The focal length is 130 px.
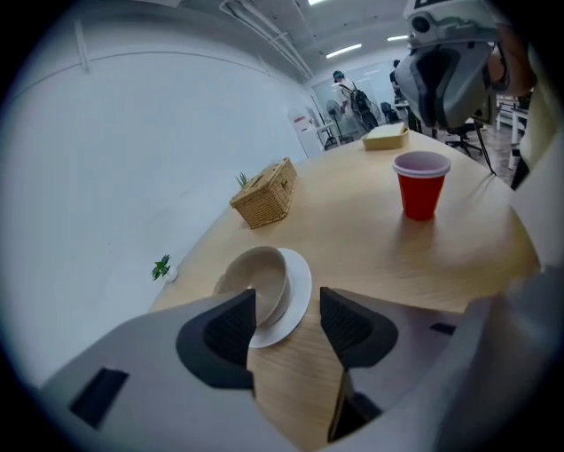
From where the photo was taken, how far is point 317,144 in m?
2.183

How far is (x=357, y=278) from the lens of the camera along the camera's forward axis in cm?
13.9

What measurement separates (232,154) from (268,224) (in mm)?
822

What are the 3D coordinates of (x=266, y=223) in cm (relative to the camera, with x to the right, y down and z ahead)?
(-4.1, -0.7, 34.9)

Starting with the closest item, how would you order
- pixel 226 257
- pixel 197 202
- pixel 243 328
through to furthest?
pixel 243 328 < pixel 226 257 < pixel 197 202

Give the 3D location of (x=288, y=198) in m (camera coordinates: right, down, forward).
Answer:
(0.019, -0.078, 0.373)

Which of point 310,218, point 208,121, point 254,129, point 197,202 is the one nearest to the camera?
point 310,218

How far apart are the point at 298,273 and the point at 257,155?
1199 millimetres

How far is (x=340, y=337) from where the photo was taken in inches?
2.54

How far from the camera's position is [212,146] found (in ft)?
2.488

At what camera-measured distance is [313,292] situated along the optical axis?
0.155 meters

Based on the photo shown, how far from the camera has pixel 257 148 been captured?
3.734 feet

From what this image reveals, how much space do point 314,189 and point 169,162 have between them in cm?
72.8

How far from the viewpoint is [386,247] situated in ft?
0.475

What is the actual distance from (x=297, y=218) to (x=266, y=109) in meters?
1.883

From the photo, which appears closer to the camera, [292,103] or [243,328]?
[243,328]

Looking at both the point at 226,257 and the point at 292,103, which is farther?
the point at 292,103

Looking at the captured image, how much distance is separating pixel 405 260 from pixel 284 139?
6.344 feet

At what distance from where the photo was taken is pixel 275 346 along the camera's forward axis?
0.405 feet

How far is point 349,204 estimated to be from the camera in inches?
9.58

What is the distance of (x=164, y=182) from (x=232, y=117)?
2.779ft

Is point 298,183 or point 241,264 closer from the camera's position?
point 241,264

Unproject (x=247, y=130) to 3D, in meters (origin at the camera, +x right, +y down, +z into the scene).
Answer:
(-0.322, -0.891, 1.070)
